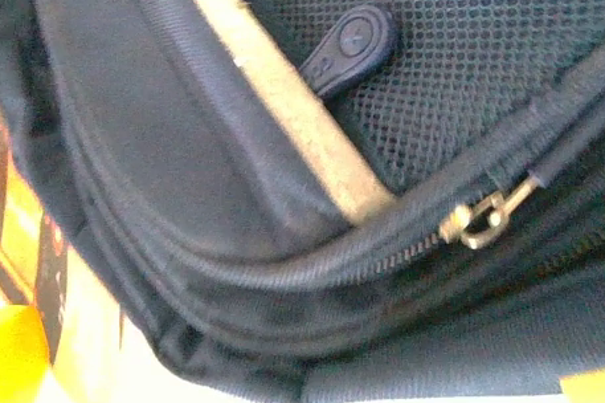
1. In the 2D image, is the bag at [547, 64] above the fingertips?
Yes.
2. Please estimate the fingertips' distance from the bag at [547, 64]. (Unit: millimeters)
65 mm in a straight line.
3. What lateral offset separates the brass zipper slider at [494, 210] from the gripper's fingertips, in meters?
I'd say 0.036 m right.
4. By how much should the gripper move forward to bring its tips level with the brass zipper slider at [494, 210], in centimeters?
Still 1.3 cm.
